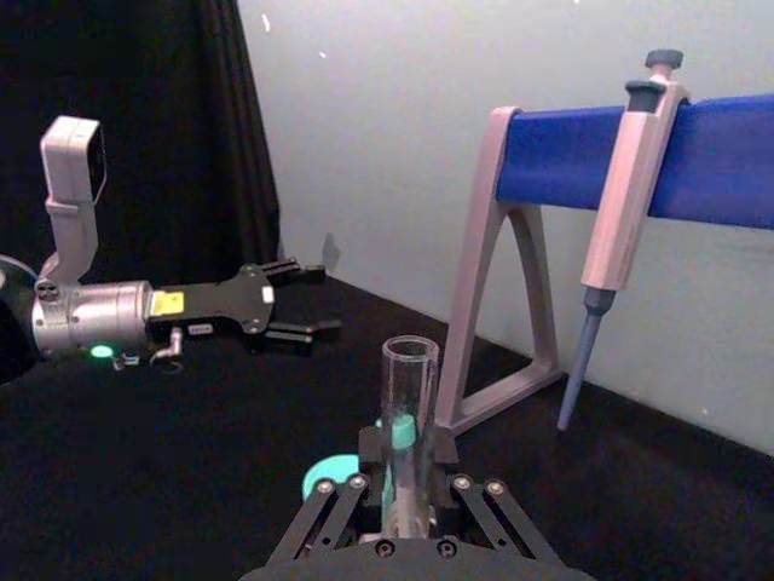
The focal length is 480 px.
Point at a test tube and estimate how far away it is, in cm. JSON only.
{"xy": [404, 429], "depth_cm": 14.0}
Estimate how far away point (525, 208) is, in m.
0.408
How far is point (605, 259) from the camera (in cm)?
27.9
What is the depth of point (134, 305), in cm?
36.4
